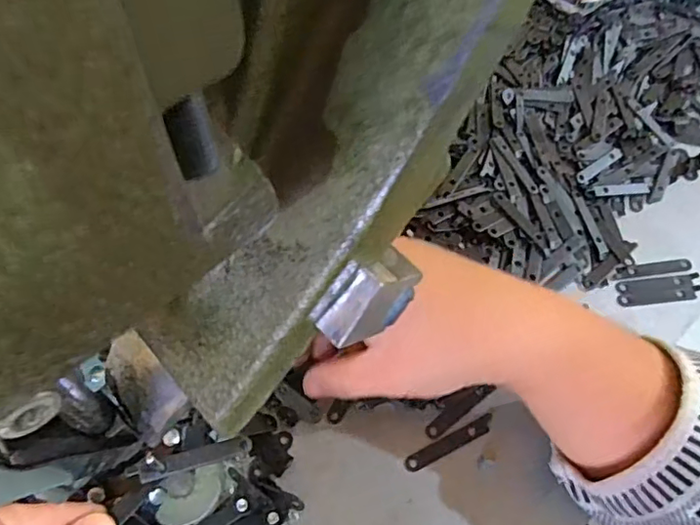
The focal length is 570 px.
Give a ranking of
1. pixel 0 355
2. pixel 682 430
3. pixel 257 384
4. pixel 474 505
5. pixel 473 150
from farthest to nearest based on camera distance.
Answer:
pixel 473 150, pixel 474 505, pixel 682 430, pixel 257 384, pixel 0 355

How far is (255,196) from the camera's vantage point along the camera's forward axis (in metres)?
0.090

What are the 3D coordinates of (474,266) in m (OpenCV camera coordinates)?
(0.060, 0.002, 0.275)

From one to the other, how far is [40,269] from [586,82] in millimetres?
456

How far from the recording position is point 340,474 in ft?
0.986

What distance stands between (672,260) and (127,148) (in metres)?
0.392

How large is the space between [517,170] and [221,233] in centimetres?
34.2

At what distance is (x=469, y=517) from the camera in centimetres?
29.8

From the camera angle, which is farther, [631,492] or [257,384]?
[631,492]

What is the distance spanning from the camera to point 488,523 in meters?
0.297

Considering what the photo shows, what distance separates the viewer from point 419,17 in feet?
0.326

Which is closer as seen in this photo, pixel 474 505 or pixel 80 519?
pixel 80 519

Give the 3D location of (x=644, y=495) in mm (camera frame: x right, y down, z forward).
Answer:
(126, 99, 244)

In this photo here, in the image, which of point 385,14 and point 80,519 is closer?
point 385,14

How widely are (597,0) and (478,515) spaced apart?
41.2 centimetres

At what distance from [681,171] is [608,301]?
13.0 cm

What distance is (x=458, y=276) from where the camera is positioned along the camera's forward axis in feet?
0.869

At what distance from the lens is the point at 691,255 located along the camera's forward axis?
14.87 inches

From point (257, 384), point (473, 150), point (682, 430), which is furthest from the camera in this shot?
point (473, 150)

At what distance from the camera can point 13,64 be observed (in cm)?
4.9

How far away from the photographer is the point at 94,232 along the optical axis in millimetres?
69

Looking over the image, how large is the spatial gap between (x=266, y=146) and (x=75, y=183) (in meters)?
0.061

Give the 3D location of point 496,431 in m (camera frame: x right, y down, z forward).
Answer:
(0.081, 0.093, 0.315)
